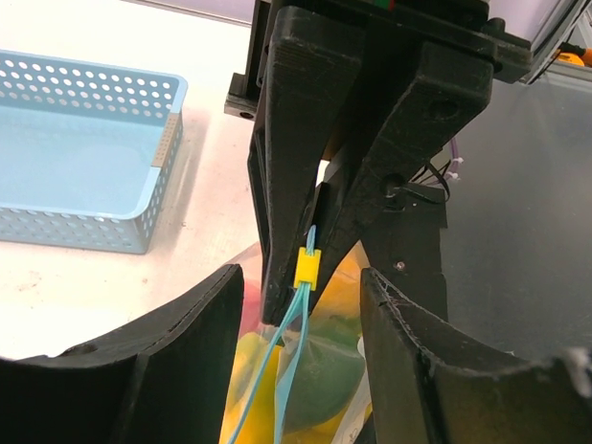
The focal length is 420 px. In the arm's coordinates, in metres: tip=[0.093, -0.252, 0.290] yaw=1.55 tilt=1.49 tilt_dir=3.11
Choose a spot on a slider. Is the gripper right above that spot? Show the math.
Slider: at (306, 268)
Going straight down, the gripper lands at: (300, 274)
Gap right in the picture ≈ 0.001 m
Gap up in the picture ≈ 0.000 m
Picture right, in the arm's axes = (cos(yaw), sin(yaw)) = (cos(1.55), sin(1.55)) = (0.021, 1.000)
Picture up, in the arm's axes = (-sin(yaw), cos(yaw)) = (-1.000, 0.021)
Move = gap right · picture right + gap up · picture up = 0.001 · (0.021, 1.000) + 0.000 · (-1.000, 0.021) = (0.000, 0.001) m
Target = tip + move = (0.093, -0.252) + (0.000, 0.001) = (0.093, -0.251) m
Length of the move = √(0.000² + 0.001²) = 0.001 m
Lined up (within 0.02 m)? 0.001 < 0.02, so yes
